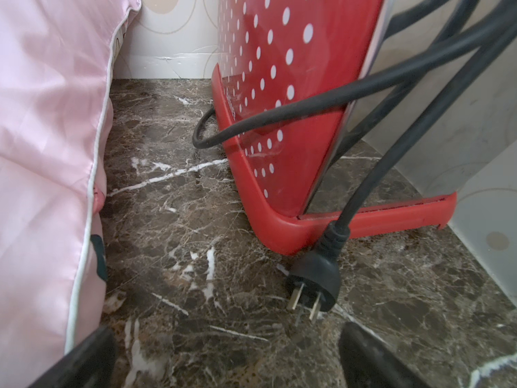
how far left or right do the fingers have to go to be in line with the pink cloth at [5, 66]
0.133m to the left
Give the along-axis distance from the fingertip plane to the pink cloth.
0.093m
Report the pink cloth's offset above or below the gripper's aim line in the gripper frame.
0.096m up
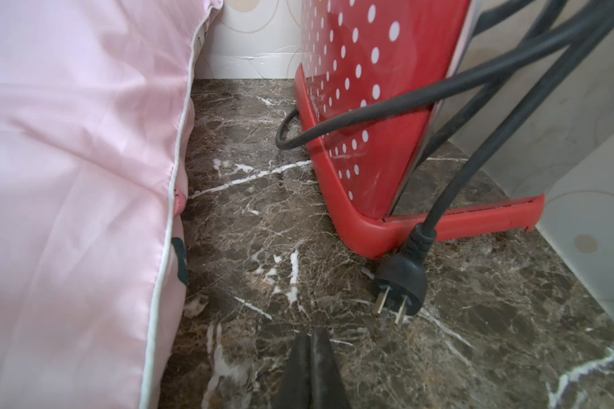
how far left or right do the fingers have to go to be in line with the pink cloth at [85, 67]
0.132m to the left
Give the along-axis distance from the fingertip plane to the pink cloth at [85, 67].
0.092m
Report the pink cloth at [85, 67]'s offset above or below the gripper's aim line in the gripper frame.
0.096m up
